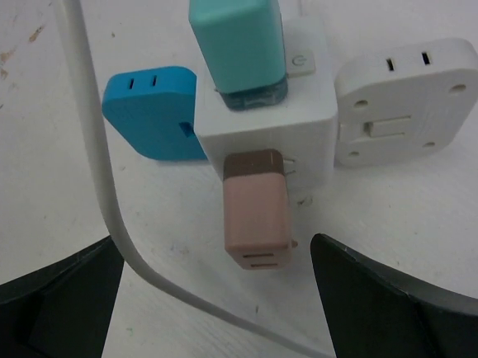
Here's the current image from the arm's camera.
As a shutter curtain closes across the frame starting from the left, which is hidden last, the white adapter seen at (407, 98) or the teal plug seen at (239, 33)? the white adapter
Should the operator aim the camera further right or left to frame the white adapter in the middle? right
